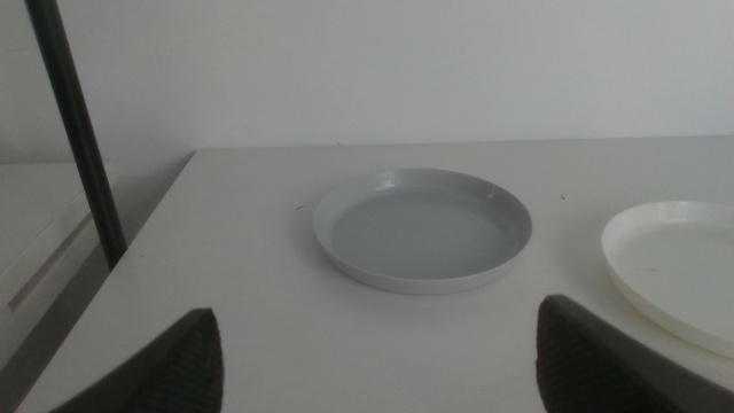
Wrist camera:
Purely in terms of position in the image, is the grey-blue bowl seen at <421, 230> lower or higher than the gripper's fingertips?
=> higher
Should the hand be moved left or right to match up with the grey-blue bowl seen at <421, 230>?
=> right
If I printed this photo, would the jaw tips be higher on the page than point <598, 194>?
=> no
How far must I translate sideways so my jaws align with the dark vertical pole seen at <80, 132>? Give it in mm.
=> 223 to the left
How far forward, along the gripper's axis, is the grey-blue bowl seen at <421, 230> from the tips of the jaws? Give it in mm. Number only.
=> 330
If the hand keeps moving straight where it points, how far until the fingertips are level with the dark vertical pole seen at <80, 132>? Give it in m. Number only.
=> 0.298
